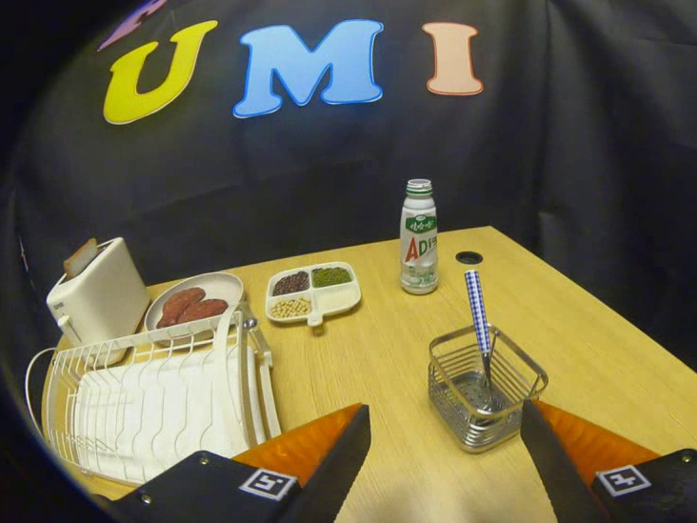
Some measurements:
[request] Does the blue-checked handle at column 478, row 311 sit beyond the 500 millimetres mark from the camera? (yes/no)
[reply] no
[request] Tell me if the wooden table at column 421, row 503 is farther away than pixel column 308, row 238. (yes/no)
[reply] no
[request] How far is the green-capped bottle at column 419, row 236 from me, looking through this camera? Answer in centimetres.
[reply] 43.9 centimetres
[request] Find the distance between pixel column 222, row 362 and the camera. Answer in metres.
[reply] 0.219 metres
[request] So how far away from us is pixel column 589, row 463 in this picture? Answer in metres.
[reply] 0.056 metres
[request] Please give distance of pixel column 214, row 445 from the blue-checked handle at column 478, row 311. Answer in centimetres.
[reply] 32.5 centimetres
